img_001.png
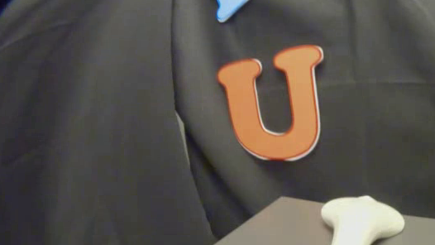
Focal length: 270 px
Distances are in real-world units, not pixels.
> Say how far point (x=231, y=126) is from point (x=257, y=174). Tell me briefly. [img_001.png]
~142 mm
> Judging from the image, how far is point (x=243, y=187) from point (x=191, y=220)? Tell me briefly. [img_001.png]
I'd say 239 mm.
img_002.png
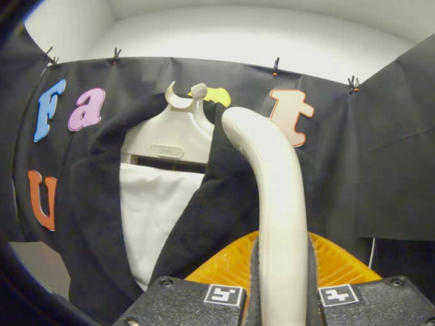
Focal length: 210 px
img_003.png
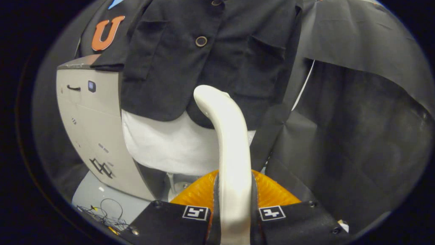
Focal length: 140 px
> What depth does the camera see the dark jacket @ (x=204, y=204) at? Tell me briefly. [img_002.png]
Looks like 198 mm.
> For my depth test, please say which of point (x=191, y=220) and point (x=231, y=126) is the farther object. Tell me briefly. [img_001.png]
Probably point (x=191, y=220).
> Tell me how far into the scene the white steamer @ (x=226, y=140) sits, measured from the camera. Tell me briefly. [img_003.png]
Somewhere near 123 mm.
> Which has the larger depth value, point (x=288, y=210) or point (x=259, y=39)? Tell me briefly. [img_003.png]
Point (x=259, y=39) sits farther back.
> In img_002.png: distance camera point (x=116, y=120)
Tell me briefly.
Its depth is about 254 mm.
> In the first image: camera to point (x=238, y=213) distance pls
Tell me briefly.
Depth: 662 mm.
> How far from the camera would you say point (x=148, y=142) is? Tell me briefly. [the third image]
Somewhere near 289 mm.
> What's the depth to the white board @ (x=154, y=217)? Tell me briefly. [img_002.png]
It's about 215 mm away.
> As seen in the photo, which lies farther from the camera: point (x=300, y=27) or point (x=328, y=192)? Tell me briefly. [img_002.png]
Point (x=300, y=27) is deeper.
